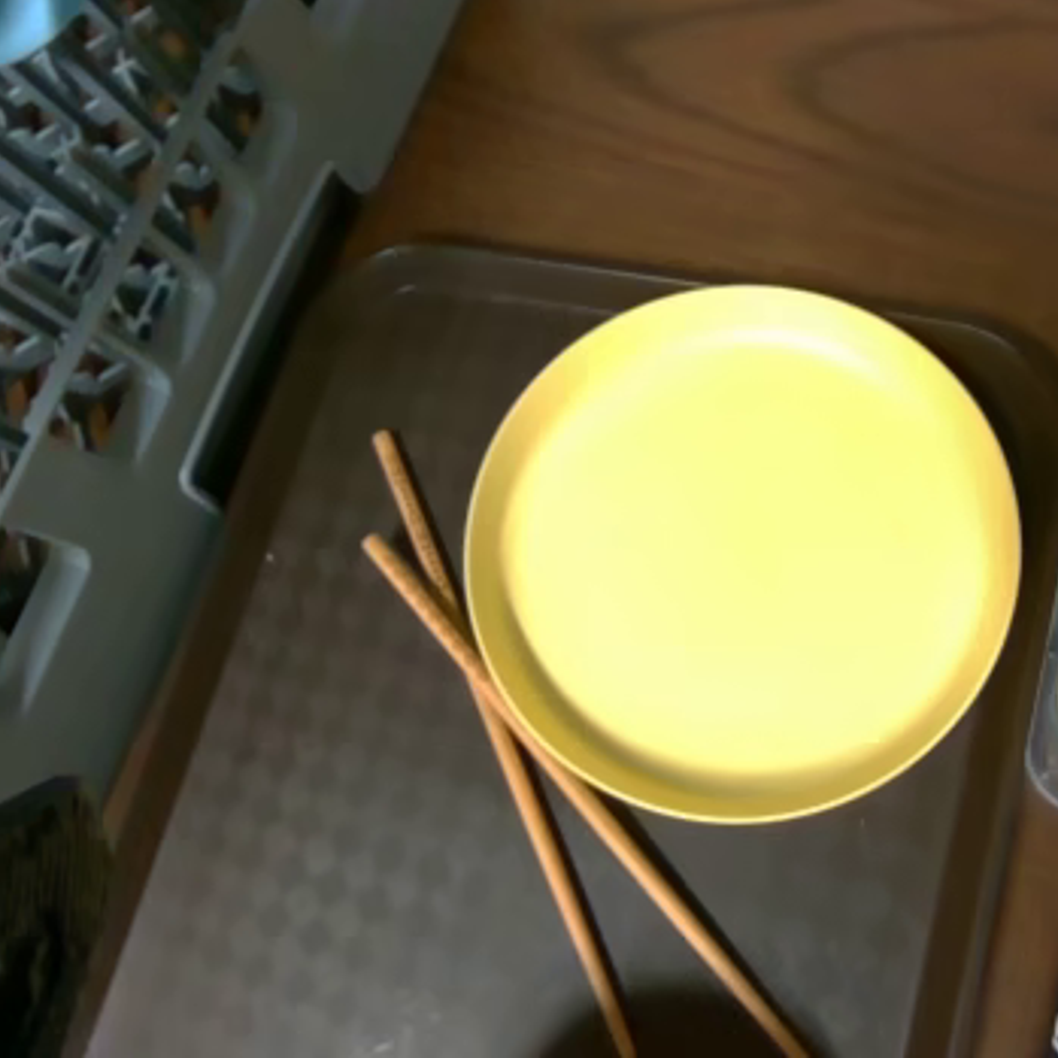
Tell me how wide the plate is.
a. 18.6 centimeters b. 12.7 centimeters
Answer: a.
